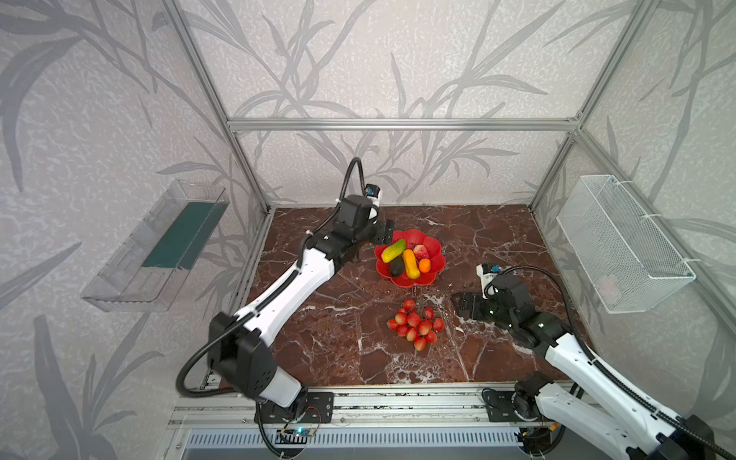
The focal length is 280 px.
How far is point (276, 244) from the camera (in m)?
1.115
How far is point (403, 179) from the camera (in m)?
1.184
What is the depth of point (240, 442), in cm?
70.9
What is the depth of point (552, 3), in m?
0.735
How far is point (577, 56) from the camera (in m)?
0.828
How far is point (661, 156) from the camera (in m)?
0.709
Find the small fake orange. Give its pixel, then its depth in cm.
(424, 265), 99.8 cm
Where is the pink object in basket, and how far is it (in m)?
(609, 290), 0.746 m
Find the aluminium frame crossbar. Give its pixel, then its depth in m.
(526, 124), 0.987 m
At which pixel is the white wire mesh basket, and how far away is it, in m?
(626, 275), 0.782 m
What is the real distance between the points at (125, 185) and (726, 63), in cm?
128.3
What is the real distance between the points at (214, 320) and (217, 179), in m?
0.675
